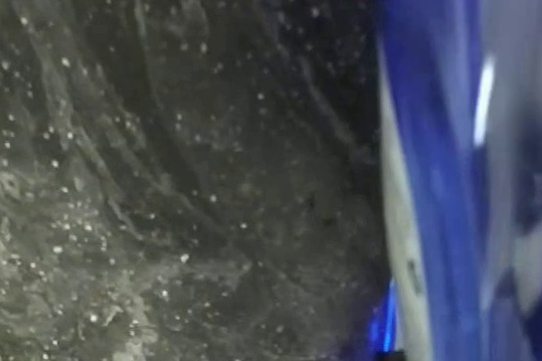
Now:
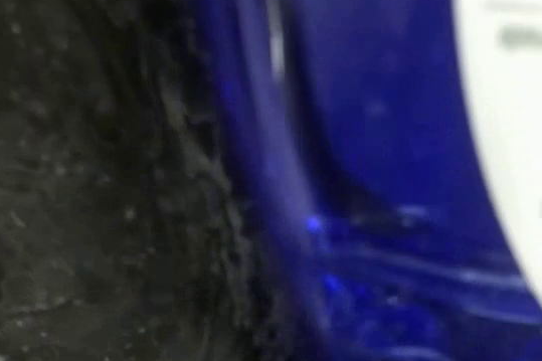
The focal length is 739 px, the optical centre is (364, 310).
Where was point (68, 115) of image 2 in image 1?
[348, 264]
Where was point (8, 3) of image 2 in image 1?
[330, 209]
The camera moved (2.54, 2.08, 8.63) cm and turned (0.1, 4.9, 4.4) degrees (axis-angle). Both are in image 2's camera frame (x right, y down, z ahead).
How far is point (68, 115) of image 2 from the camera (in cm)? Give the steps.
In image 1: (348, 264)
Lens distortion: small
With the camera's turn undone = (348, 264) rotated by (-0.1, -4.9, -4.4) degrees = (281, 269)
Parallax in x = 281 - 68 = 213 px
Pixels from centre = 281 - 364 = -83 px
Depth = (focal length * move right - pixels from centre * move ahead) / parallax = (739 * 2.54 - (-83) * 8.63) / 213 = (1877.06 - (-716.29)) / 213 = 2593.35 / 213 = 12.2 cm
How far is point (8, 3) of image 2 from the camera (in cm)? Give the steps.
In image 1: (330, 209)
Lens distortion: small
With the camera's turn undone = (330, 209) rotated by (-0.1, -4.9, -4.4) degrees = (259, 215)
Parallax in x = 259 - 8 = 251 px
Pixels from centre = 259 - 364 = -105 px
Depth = (focal length * move right - pixels from centre * move ahead) / parallax = (739 * 2.54 - (-105) * 8.63) / 251 = (1877.06 - (-906.15)) / 251 = 2783.21 / 251 = 11.1 cm
